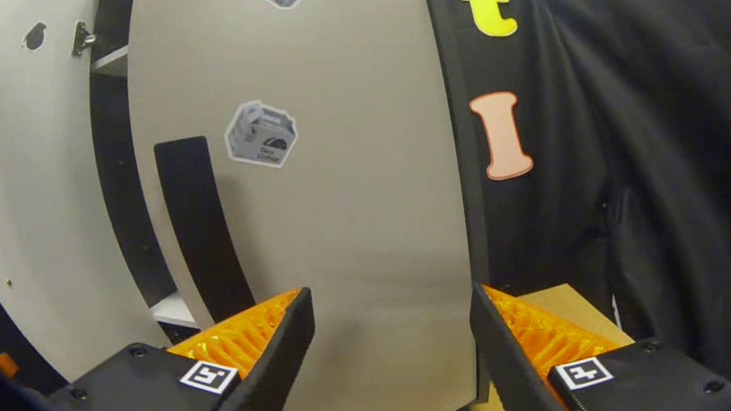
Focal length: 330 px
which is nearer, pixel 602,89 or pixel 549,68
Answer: Pixel 602,89 is in front.
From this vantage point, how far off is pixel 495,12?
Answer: 86 centimeters or so.
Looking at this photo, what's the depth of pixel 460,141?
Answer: 24 centimeters or so.
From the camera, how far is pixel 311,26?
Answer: Looks like 22 centimeters.
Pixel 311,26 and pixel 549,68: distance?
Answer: Roughly 100 centimeters.
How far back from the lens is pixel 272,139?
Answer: Roughly 25 centimeters from the viewpoint.
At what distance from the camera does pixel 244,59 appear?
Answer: 23 centimeters or so.
